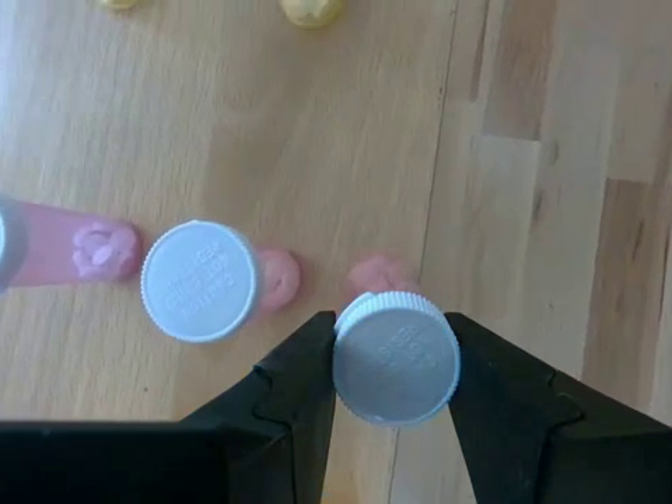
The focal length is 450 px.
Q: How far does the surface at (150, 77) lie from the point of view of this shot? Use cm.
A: 16.6 cm
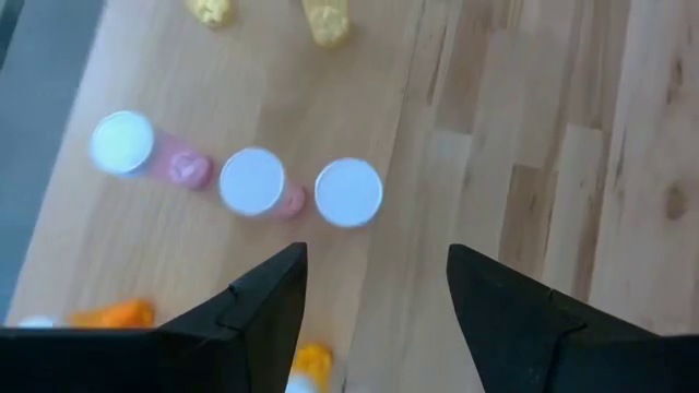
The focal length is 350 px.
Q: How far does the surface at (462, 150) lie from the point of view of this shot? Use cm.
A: 34.5 cm
